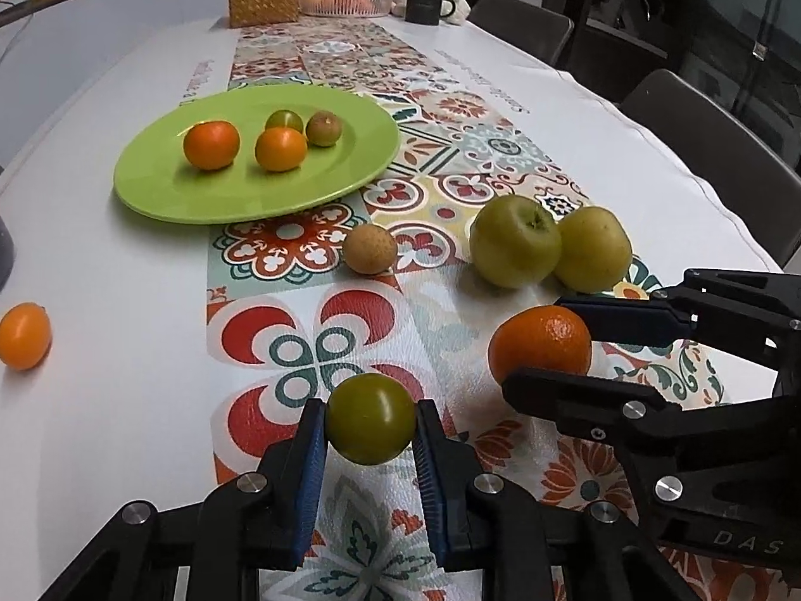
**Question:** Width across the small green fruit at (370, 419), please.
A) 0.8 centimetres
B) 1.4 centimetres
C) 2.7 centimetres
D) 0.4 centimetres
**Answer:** C) 2.7 centimetres

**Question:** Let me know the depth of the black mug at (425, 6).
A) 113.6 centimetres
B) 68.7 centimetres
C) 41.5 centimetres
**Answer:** B) 68.7 centimetres

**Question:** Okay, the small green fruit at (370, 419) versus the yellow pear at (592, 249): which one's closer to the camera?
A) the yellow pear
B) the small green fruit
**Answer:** B) the small green fruit

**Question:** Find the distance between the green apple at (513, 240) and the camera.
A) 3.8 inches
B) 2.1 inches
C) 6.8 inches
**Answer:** C) 6.8 inches

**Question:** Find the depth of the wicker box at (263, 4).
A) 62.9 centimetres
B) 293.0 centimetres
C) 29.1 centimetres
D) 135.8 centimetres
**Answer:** A) 62.9 centimetres

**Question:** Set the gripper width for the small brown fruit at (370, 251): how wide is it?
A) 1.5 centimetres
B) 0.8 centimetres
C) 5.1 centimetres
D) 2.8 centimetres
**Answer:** D) 2.8 centimetres

